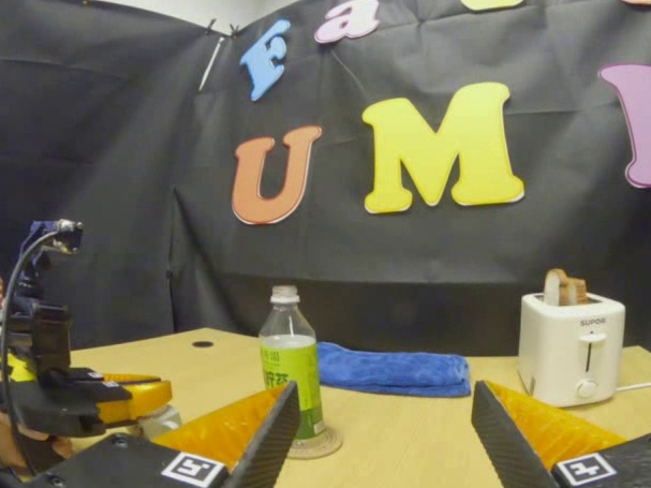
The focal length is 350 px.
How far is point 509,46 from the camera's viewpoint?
653mm

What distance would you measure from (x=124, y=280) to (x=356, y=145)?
848 millimetres

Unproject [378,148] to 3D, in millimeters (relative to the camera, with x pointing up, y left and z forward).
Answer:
(268, -124, 836)

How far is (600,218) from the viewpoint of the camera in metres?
0.539

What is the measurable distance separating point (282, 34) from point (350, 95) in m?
0.572

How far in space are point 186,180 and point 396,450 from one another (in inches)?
49.09

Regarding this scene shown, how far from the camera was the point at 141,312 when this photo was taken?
1.027m

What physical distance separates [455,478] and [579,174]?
0.654 metres

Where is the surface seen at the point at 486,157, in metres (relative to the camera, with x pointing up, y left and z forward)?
(0.217, -0.337, 0.680)

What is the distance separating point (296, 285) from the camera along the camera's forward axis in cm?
94.1

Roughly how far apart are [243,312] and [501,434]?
1.030 meters

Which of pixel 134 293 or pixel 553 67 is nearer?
pixel 553 67

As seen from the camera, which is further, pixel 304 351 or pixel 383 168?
pixel 383 168

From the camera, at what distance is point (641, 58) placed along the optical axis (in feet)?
1.477

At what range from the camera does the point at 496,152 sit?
0.669 meters

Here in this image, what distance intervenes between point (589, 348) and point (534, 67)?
0.702 meters

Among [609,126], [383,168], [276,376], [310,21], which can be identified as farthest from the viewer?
[310,21]

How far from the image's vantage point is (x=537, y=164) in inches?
24.22

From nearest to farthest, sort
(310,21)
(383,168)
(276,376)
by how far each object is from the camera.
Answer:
(276,376) → (383,168) → (310,21)

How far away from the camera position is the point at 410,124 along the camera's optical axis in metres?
0.790

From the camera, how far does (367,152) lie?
859mm

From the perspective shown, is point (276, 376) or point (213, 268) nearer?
point (276, 376)

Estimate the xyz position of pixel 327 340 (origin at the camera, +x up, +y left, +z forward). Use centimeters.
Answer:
(-27.6, -0.2, 87.2)
